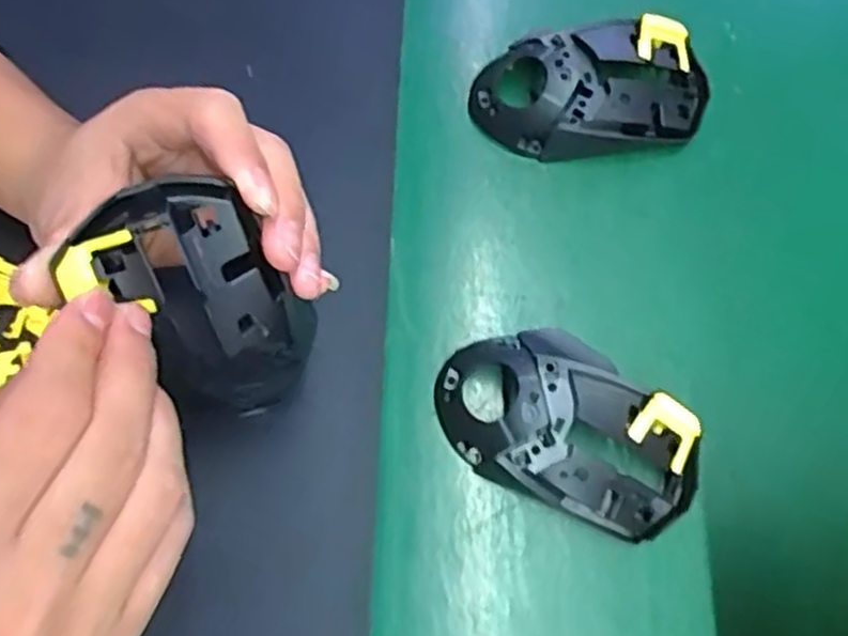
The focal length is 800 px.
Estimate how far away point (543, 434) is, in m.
0.336
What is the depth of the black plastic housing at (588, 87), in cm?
40.2
